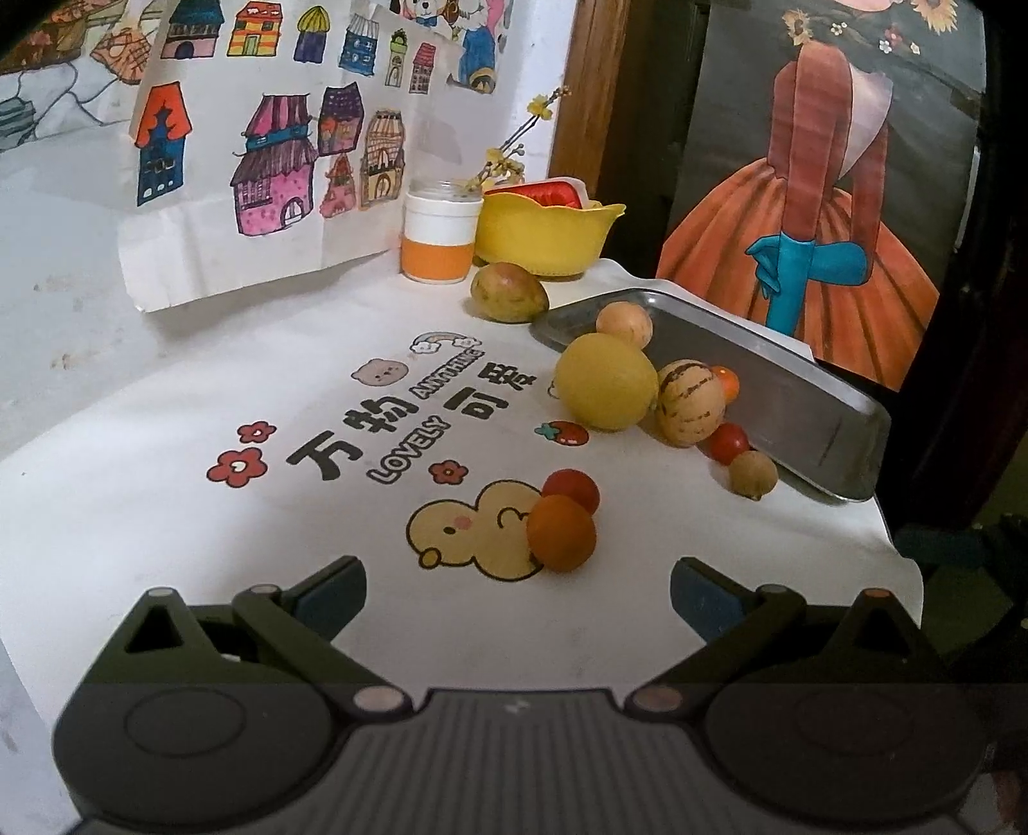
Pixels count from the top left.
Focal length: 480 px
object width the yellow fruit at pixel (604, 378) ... 60 millimetres
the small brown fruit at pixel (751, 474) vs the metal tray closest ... the small brown fruit
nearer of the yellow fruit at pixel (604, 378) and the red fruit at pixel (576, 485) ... the red fruit
